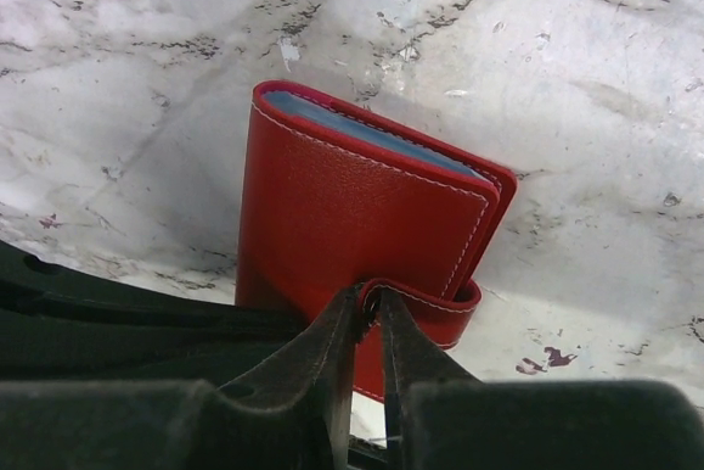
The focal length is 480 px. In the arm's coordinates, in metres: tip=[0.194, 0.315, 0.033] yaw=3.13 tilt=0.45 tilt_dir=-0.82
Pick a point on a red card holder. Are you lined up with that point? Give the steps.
Red card holder: at (398, 210)
Going straight down, the gripper lands at: (370, 301)
Error right in the image ≈ 0.010 m
Error up in the image ≈ 0.033 m
Image right, in the arm's axes = (cos(yaw), sin(yaw)) = (cos(3.13), sin(3.13)) = (-1.000, 0.012)
Image up, in the arm's axes = (-sin(yaw), cos(yaw)) = (-0.012, -1.000)
Move = error right × image right + error up × image up = 0.010 × (-1.000, 0.012) + 0.033 × (-0.012, -1.000) = (-0.010, -0.033) m
Goal = tip + move = (0.194, 0.315) + (-0.010, -0.033) = (0.184, 0.282) m
Distance to move = √((-0.010)² + (-0.033)²) = 0.034 m
Lined up (within 0.02 m)? 0.034 ≥ 0.02, so no
